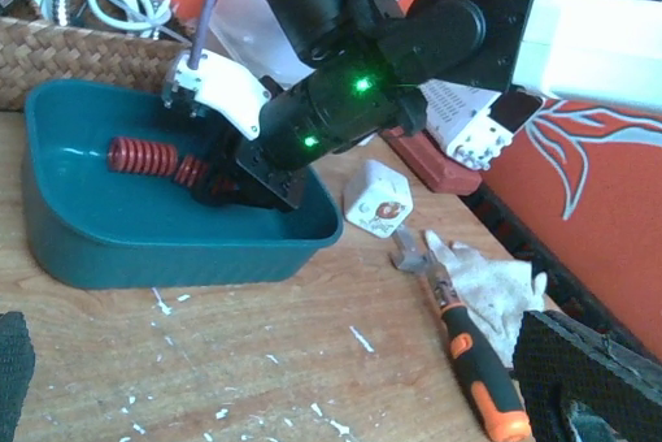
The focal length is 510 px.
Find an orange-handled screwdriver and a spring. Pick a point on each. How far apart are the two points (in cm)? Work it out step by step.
Orange-handled screwdriver: at (486, 382), depth ≈ 41.1 cm
Spring: at (131, 155), depth ≈ 41.5 cm
Offset in the image plane ≈ 34.5 cm
Depth offset = 41.5 − 41.1 = 0.4 cm
Straight-line distance = √(offset in the image plane² + depth offset²) = √(34.5² + 0.4²) = 34.5 cm
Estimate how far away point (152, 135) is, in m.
0.45
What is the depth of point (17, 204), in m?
0.35
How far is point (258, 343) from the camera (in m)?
0.36
